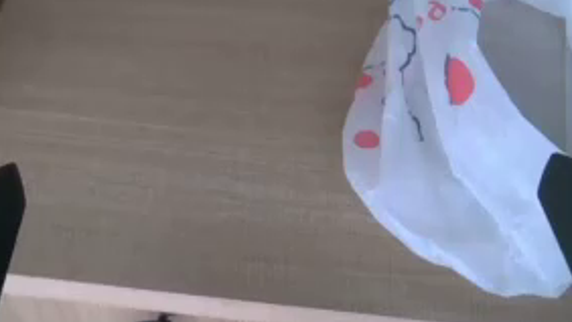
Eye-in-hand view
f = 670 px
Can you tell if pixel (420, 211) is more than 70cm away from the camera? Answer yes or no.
no
